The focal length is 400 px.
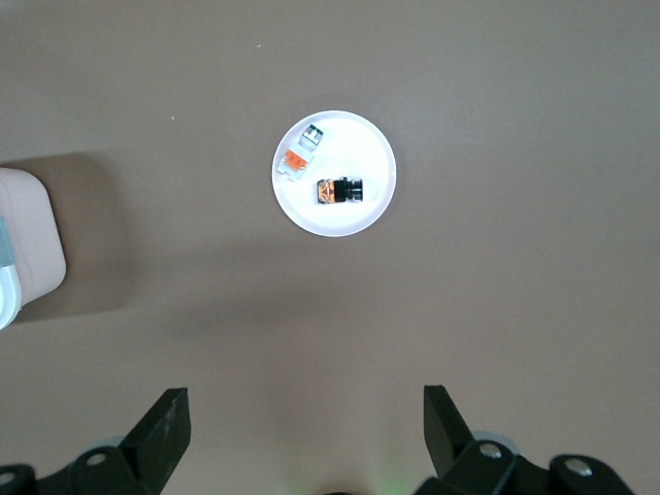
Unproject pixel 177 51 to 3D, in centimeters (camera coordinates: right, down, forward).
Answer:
(-22.7, -29.1, 58.0)

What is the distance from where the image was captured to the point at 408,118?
1.930ft

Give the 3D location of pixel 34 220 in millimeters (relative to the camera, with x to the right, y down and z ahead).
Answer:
(-425, -41, 563)

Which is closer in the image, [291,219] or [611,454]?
[291,219]

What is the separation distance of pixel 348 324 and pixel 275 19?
47.2 cm

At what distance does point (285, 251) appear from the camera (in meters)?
0.631

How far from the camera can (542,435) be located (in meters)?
0.677

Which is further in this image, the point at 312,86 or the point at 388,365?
the point at 388,365

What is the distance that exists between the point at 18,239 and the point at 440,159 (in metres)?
0.593

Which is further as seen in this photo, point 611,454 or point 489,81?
point 611,454

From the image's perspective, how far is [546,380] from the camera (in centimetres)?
65.8

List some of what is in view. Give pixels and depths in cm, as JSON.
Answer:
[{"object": "switch", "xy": [340, 191], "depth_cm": 58.8}]

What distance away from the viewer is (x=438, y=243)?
2.038 ft

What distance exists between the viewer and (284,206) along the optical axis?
602 mm

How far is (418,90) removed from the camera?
0.581 meters

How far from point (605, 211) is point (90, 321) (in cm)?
84.4

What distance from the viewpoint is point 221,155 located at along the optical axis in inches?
23.88

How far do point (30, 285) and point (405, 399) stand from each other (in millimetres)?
587
